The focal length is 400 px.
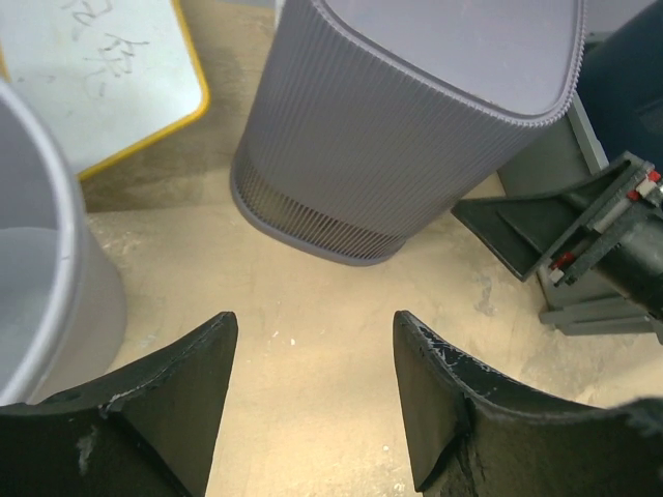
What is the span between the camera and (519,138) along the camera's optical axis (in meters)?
0.265

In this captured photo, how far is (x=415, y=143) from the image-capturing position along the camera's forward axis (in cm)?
28.8

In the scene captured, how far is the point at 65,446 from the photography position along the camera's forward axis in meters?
0.053

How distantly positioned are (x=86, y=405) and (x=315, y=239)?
0.403m

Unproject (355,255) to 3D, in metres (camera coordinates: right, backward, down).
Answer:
(0.023, -0.487, 0.004)

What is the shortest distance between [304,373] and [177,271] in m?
0.183

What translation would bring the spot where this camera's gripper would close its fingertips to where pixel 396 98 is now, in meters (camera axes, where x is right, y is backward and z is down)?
(0.047, -0.113, -0.124)

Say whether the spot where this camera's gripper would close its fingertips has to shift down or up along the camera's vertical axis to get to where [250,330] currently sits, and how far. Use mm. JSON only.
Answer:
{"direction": "down", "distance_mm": 64}

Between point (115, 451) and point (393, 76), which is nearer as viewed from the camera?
point (115, 451)

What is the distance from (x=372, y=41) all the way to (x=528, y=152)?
396mm

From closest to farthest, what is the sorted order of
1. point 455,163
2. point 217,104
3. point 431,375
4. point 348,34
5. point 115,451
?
point 115,451 → point 431,375 → point 348,34 → point 455,163 → point 217,104

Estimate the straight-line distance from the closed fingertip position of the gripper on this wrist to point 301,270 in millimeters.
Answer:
345

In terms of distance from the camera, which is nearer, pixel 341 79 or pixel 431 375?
pixel 431 375

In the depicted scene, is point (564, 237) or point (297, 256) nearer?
point (564, 237)

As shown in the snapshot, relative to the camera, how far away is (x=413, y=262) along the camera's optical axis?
53.9 cm

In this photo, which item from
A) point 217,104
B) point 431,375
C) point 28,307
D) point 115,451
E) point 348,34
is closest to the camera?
point 115,451

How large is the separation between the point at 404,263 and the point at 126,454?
48.3 centimetres

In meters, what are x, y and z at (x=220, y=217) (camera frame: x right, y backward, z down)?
(-0.139, -0.479, -0.041)

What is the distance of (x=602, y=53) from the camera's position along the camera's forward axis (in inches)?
19.29

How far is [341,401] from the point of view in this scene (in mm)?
467

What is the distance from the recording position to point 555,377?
55.9cm

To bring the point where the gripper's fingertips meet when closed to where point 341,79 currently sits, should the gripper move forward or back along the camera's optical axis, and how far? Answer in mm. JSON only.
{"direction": "forward", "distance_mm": 116}

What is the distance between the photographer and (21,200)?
33.2cm

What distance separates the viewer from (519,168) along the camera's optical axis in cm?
57.3

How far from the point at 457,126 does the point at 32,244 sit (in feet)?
1.381

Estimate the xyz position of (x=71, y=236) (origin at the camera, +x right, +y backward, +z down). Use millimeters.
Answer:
(-121, -183, -7)

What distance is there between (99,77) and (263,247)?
24.1cm
